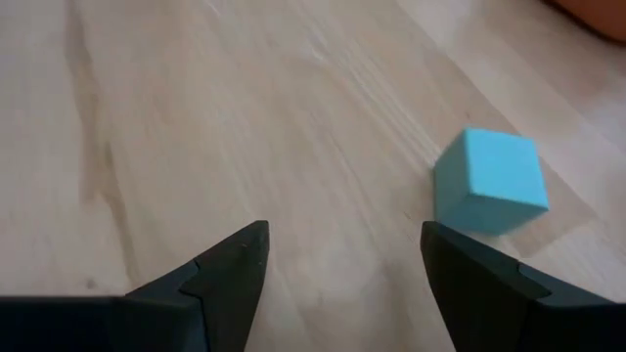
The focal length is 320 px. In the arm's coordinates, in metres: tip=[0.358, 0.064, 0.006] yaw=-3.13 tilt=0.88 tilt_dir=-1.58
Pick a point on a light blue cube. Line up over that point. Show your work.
Light blue cube: pixel (489, 181)
Spot straight below the gripper: (340, 247)
Offset right in the image ≈ 0.051 m
Offset up in the image ≈ 0.016 m
Image right, in the arm's axes = (cos(yaw), sin(yaw)) = (cos(-3.13), sin(-3.13)) = (-1.000, -0.012)
Image up, in the arm's axes = (-sin(yaw), cos(yaw)) = (0.012, -1.000)
Move = offset right × image right + offset up × image up = 0.051 × (-1.000, -0.012) + 0.016 × (0.012, -1.000) = (-0.051, -0.017) m
Goal = tip + move = (0.358, 0.064) + (-0.051, -0.017) = (0.307, 0.047) m
Distance to move = √((-0.051)² + (-0.017)²) = 0.054 m
Lined up to begin with (within 0.02 m)? 0.054 ≥ 0.02, so no
